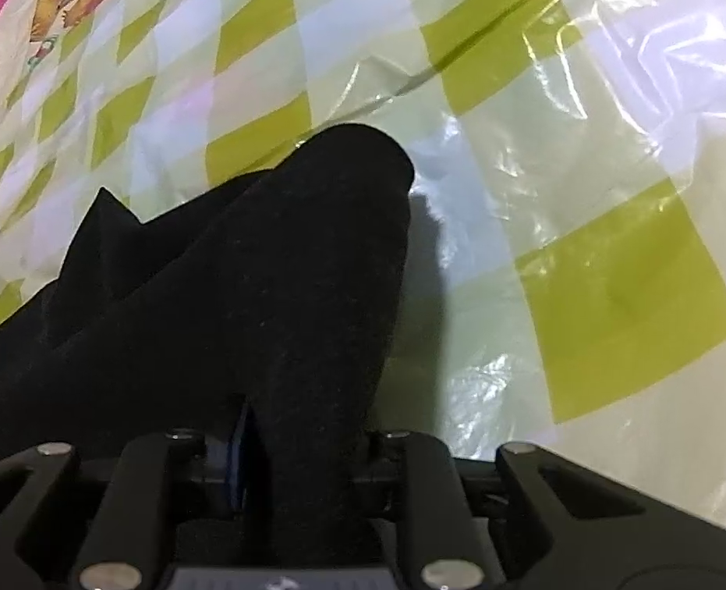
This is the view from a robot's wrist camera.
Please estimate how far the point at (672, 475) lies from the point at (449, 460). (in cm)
6.5 centimeters
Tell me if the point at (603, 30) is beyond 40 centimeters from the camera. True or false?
False
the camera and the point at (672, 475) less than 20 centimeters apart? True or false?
True
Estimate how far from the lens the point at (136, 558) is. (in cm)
5.6 centimeters
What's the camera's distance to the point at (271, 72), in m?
0.263 meters
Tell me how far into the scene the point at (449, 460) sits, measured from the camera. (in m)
0.089 meters
